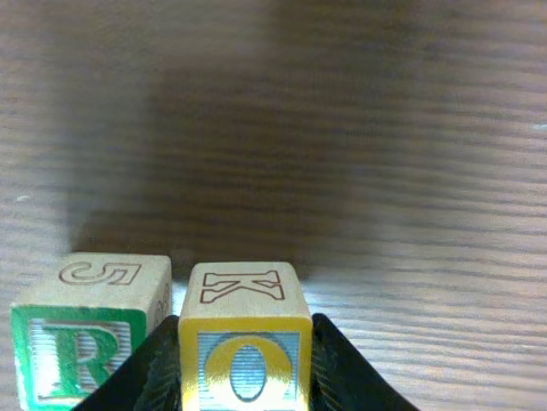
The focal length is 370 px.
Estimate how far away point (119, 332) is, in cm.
8.2
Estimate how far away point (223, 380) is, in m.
0.08
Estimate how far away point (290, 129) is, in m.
0.10
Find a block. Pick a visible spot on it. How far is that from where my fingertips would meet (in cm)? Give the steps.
Where the fingertips would meet: at (234, 337), depth ≈ 9.5 cm
Block: at (84, 315), depth ≈ 8.1 cm
Forward = object depth - fingertip depth = 8.1 - 9.5 = -1.4 cm
Right of the fingertips ≈ -3.3 cm
Down from the fingertips ≈ -1.0 cm
Straight-line distance = √(forward² + right² + down²) = √((-1.4)² + (-3.3)² + (-1.0)²) = 3.7 cm
